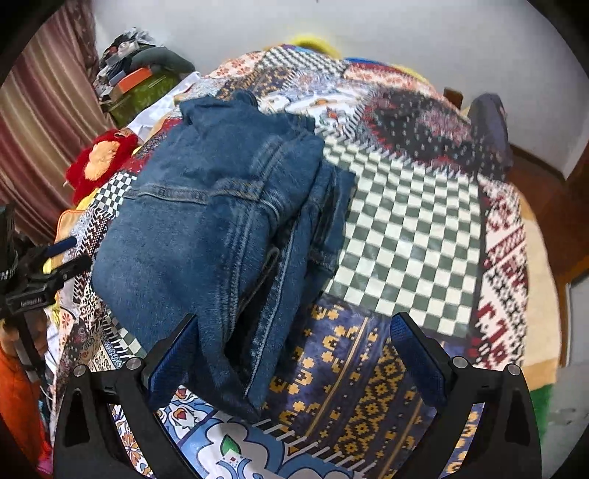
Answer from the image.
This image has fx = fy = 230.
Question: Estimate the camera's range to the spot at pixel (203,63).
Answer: Somewhere near 109.6cm.

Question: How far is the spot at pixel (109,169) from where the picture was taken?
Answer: 46.2cm, roughly.

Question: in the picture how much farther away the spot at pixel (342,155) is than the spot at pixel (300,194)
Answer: About 9.1cm further away.

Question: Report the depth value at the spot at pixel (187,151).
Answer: It's about 18.5cm away.

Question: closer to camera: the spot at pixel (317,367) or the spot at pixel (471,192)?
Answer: The spot at pixel (317,367) is closer to the camera.

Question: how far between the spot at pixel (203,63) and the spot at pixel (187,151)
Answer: Somewhere around 160.7cm.

